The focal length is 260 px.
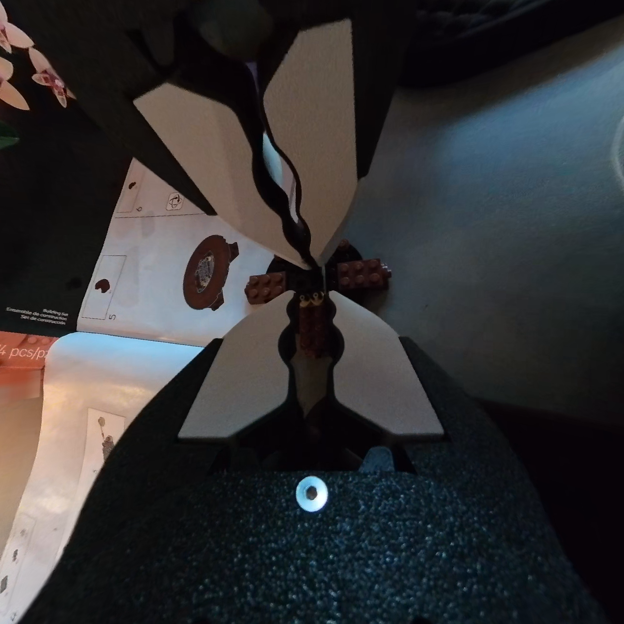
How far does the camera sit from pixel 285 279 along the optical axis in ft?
0.516

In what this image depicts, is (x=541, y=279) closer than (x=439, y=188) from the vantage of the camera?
Yes

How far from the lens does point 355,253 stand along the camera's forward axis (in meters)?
0.154

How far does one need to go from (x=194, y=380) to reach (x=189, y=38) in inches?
3.76

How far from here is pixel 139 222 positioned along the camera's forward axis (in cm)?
22.1

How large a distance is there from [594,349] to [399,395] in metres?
0.111

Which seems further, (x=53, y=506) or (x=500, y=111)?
(x=53, y=506)

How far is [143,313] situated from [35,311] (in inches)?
2.80

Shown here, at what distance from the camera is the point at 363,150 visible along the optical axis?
0.285 feet

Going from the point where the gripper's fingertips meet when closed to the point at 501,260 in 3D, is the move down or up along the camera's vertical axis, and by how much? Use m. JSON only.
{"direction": "up", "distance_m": 0.018}

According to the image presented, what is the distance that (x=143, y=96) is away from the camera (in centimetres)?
7.2

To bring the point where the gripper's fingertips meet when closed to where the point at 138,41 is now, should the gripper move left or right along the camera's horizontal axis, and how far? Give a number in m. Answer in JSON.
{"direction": "left", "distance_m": 0.043}

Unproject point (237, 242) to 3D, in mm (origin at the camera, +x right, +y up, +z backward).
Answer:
(-53, 49, -187)

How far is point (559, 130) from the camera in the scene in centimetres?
14.3

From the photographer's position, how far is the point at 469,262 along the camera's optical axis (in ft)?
0.461

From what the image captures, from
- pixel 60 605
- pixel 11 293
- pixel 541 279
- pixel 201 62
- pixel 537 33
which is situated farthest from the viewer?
pixel 11 293

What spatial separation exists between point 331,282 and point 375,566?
0.410ft

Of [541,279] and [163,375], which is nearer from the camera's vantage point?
[541,279]

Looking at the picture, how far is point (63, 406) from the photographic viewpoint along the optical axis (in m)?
0.188

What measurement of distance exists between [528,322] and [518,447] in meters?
0.057

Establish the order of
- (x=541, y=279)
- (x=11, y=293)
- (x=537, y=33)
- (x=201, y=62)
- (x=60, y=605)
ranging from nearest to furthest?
(x=60, y=605) → (x=201, y=62) → (x=541, y=279) → (x=537, y=33) → (x=11, y=293)

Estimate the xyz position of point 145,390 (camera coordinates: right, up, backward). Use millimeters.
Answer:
(-108, -51, -169)

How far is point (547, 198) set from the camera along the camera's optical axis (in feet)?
0.450

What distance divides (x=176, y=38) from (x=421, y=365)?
110mm

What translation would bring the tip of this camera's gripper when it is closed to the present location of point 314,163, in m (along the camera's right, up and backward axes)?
(0.001, 0.042, 0.055)

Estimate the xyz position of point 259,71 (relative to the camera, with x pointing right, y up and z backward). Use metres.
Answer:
(-0.015, 0.071, -0.077)

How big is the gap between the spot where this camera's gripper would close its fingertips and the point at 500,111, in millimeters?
157
